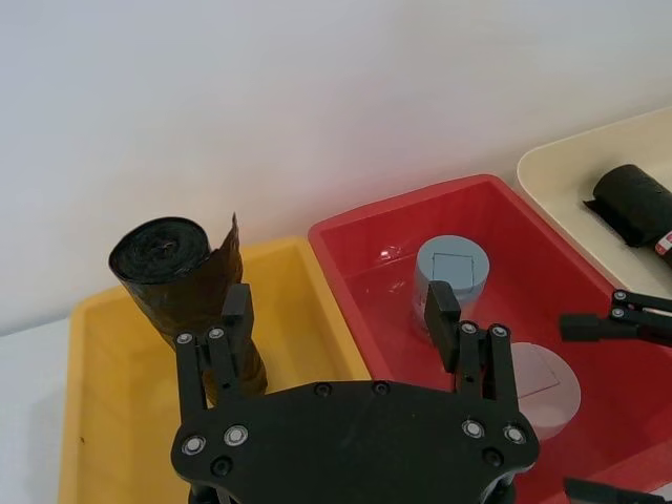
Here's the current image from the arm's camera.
Input: Can you see the yellow plastic bin?
Output: Yes
Input: I need the actual distance from the cream-coloured plastic tray at x=555, y=184 to pixel x=612, y=382, not the on-screen one. Report lengths in millimetres. No need to be exact. Tell me briefly.
Output: Roughly 222 millimeters in a straight line.
Input: Estimate depth: the red bin at x=369, y=236. Report lengths in millimetres. No need to be exact. Tell me briefly.
Output: Close to 377 millimeters.
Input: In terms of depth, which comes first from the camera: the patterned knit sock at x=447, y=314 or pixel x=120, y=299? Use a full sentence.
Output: I can't find the patterned knit sock in this picture.
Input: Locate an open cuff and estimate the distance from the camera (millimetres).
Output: I can't spot any open cuff.
